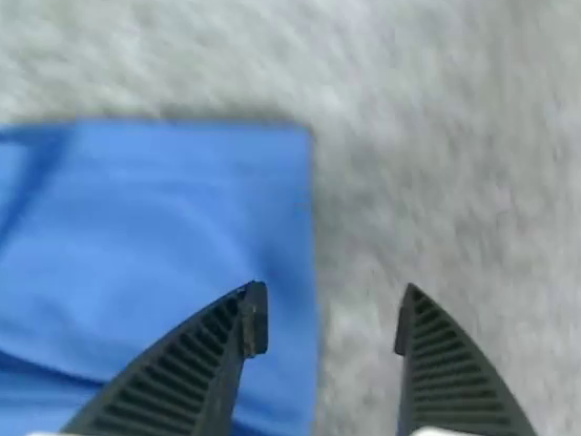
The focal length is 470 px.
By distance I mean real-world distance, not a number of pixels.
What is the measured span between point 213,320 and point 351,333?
6.2 centimetres

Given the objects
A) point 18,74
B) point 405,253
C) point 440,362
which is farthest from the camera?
point 405,253

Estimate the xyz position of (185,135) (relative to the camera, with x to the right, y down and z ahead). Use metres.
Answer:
(-0.031, -0.025, 0.142)

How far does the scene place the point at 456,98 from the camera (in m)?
0.149

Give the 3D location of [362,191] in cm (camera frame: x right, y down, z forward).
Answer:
(2.3, -0.8, 15.1)

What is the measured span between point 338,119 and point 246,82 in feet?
0.099

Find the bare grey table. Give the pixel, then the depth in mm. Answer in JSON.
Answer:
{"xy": [462, 124], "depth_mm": 151}

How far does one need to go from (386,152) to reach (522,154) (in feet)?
0.154

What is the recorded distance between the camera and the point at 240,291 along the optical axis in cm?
12.5

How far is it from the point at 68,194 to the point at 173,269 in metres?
0.037

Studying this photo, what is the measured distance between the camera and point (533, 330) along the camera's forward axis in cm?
16.6

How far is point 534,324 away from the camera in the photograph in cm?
16.5

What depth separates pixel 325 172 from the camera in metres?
0.149

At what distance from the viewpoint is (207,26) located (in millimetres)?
138

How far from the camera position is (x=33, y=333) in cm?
14.7

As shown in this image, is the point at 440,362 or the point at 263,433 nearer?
the point at 440,362

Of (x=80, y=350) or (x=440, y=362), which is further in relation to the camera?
(x=80, y=350)

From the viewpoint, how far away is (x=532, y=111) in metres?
0.153
